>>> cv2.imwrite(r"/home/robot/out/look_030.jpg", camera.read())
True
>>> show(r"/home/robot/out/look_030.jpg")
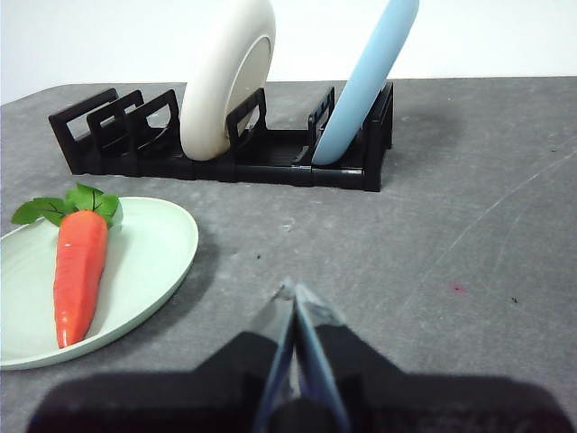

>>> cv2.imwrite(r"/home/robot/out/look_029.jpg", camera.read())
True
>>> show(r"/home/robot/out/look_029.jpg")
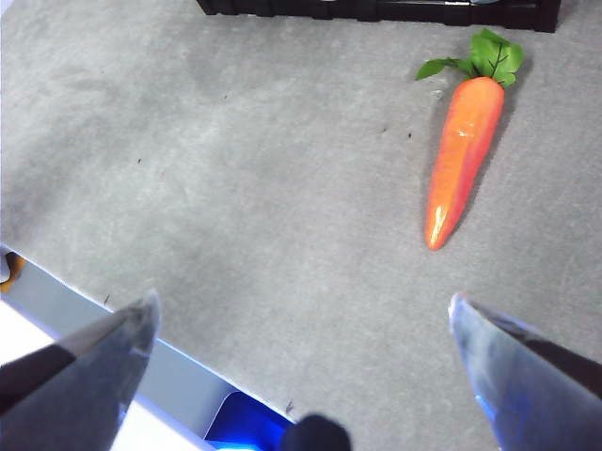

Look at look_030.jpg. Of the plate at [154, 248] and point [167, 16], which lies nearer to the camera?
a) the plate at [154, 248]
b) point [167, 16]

a

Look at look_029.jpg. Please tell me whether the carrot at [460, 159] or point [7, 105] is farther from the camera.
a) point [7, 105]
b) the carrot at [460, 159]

a

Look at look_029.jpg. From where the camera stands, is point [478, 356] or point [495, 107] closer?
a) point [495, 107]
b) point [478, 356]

b

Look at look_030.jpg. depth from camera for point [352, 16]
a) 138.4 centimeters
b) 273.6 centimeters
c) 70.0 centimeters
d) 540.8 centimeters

c

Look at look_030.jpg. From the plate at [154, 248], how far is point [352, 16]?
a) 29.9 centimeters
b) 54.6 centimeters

b

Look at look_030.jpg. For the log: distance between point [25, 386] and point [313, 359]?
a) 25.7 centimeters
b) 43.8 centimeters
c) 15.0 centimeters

a

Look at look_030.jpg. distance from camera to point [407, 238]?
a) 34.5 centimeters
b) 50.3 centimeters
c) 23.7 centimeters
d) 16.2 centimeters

a

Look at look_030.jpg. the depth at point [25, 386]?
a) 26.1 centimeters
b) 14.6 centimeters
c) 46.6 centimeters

a

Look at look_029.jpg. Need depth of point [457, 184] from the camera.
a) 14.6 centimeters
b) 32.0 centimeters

b

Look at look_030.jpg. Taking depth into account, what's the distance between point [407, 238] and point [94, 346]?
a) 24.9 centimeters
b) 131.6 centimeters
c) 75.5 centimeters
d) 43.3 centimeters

a

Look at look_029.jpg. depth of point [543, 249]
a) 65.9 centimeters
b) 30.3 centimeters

b

